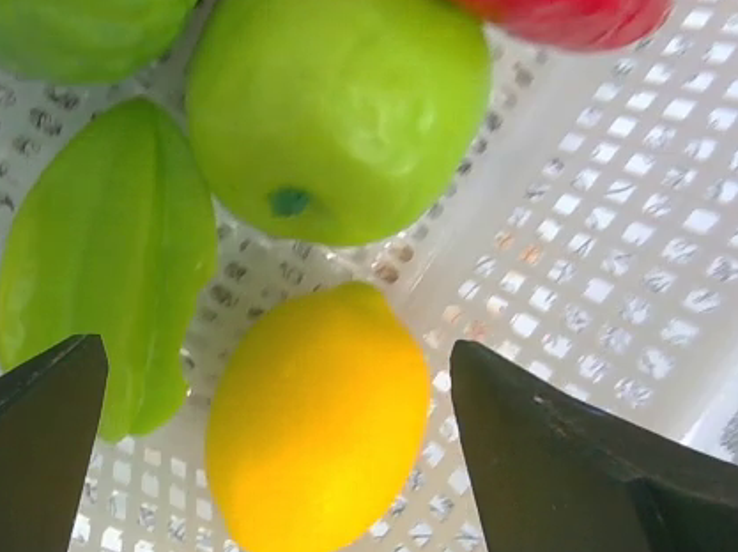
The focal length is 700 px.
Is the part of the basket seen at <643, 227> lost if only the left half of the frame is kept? Yes.
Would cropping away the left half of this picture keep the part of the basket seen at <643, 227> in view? Yes.
